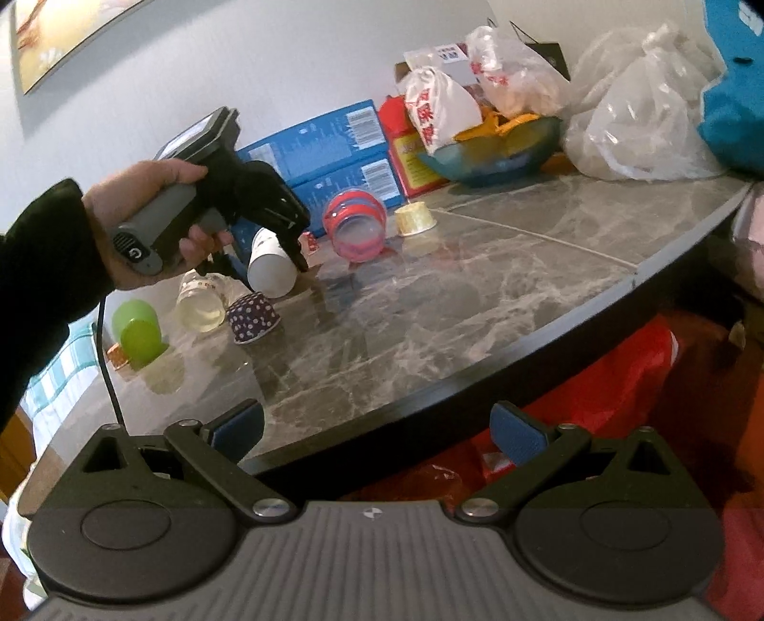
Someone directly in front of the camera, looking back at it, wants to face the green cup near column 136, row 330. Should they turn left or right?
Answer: right
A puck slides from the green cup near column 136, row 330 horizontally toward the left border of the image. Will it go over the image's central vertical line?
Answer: no
